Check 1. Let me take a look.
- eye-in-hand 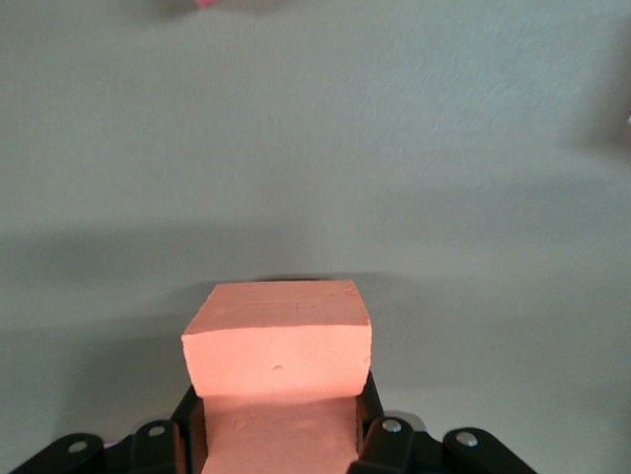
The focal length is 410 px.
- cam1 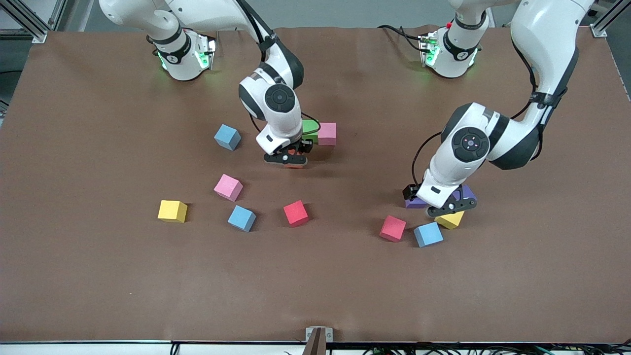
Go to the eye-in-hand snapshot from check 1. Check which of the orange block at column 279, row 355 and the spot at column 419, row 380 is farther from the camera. spot at column 419, row 380
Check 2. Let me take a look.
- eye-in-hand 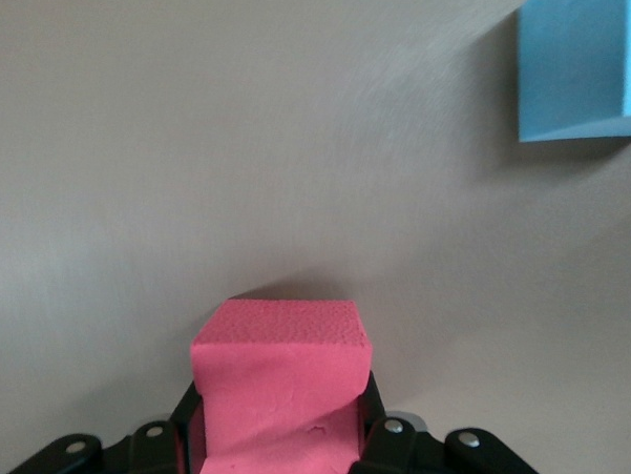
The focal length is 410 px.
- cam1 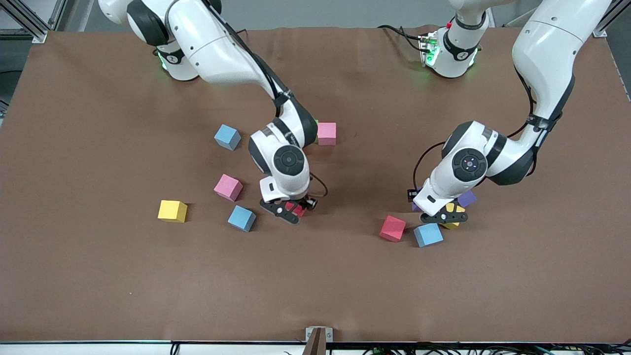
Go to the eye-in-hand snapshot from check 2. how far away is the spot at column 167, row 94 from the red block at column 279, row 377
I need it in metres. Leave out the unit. 0.131
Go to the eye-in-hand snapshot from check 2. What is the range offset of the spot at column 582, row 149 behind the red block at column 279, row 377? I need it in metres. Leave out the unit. 0.054
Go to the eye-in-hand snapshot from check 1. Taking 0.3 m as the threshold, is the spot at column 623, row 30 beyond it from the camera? nope
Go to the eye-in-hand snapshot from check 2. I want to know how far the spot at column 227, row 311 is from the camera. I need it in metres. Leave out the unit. 0.164
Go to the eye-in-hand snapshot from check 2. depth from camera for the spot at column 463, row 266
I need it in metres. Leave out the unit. 0.194
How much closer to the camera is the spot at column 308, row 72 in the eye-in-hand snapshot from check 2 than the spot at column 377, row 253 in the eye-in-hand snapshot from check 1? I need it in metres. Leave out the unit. 0.031
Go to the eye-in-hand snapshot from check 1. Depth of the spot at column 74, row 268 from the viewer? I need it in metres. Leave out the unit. 0.211
